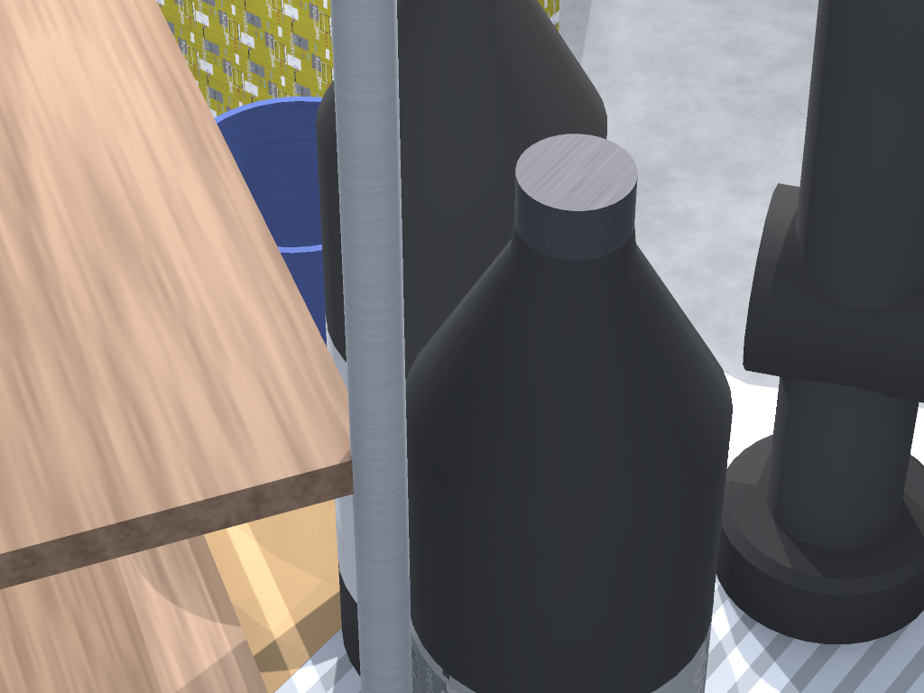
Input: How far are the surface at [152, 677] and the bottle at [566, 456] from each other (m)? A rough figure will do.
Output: 0.30
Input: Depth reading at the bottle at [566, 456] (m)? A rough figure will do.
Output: 0.64
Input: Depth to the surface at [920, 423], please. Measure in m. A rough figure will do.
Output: 2.27
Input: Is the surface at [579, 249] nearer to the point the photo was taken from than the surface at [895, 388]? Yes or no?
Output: Yes.
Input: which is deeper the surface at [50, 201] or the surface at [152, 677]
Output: surface at [152, 677]
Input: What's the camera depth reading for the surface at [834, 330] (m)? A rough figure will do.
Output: 0.82
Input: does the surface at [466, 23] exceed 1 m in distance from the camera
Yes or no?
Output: No.
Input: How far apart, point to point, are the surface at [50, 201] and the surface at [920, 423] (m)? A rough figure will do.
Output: 1.67
